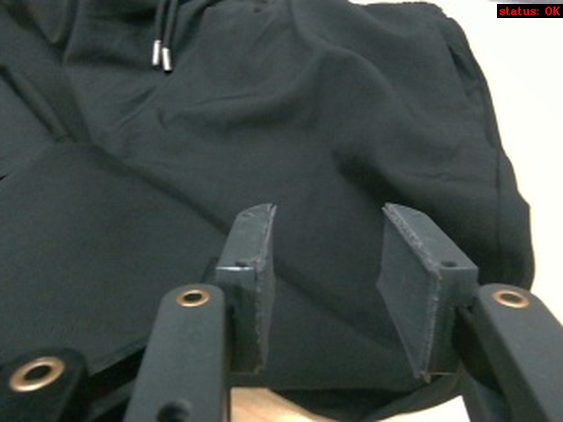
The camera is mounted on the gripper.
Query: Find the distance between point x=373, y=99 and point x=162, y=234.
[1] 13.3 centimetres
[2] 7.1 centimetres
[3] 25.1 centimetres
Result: 1
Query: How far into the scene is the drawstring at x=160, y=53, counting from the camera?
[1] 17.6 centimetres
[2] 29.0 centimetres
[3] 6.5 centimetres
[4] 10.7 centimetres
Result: 2
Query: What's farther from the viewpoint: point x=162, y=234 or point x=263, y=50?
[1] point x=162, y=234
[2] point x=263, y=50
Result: 2
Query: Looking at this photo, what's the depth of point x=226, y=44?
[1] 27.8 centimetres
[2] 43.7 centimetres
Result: 1
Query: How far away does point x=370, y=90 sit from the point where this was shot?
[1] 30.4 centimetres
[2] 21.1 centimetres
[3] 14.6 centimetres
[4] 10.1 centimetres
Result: 2
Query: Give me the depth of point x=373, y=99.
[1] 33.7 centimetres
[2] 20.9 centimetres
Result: 2
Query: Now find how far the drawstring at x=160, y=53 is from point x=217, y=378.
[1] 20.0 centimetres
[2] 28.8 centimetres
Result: 2
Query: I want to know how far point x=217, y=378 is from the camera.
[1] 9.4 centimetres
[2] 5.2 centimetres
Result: 2
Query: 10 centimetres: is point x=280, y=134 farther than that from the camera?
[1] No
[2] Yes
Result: 2
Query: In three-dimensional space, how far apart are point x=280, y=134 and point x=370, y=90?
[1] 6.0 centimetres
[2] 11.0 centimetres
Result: 1
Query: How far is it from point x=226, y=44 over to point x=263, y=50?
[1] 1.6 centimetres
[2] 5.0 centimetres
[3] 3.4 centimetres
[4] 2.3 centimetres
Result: 3
